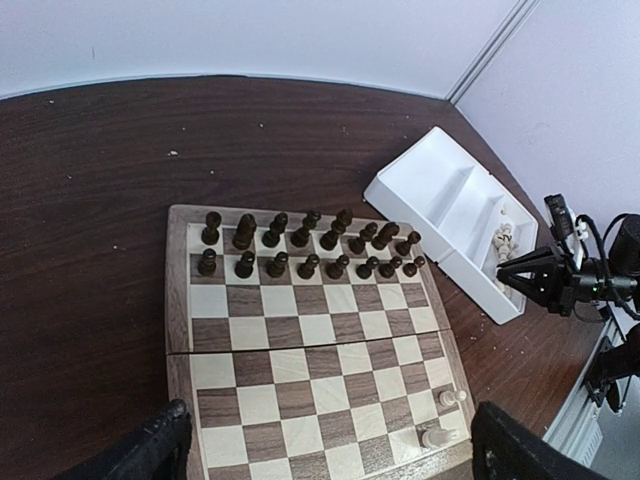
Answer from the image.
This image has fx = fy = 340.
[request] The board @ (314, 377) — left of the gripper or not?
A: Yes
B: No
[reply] A: Yes
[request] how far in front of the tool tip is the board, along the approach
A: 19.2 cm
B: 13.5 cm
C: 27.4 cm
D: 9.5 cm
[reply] B: 13.5 cm
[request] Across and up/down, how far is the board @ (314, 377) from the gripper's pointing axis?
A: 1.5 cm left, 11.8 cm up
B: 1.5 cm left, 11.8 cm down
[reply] B: 1.5 cm left, 11.8 cm down
